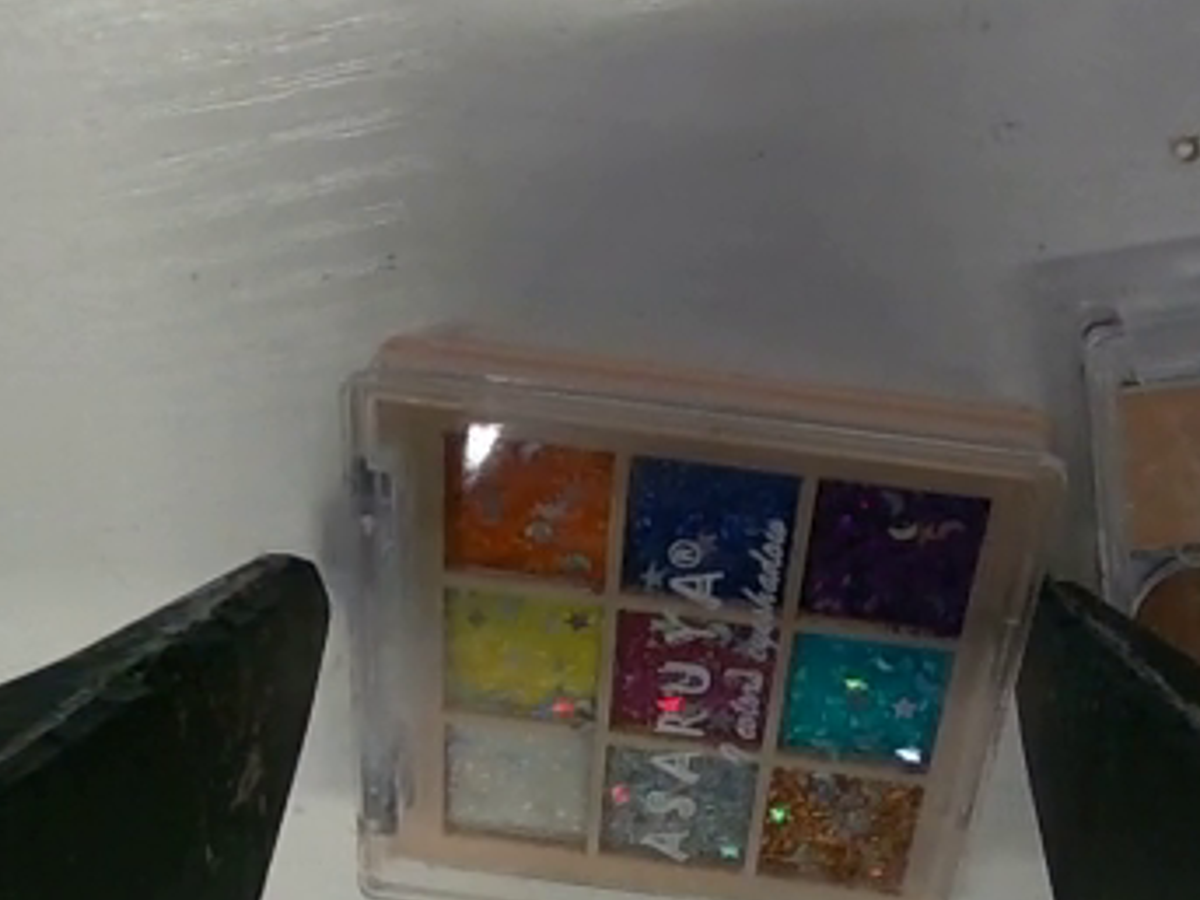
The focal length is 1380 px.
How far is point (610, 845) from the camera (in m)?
0.17
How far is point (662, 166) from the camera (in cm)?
13.2
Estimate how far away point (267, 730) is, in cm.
13.9
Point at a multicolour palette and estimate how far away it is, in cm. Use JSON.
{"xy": [694, 628], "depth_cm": 15.2}
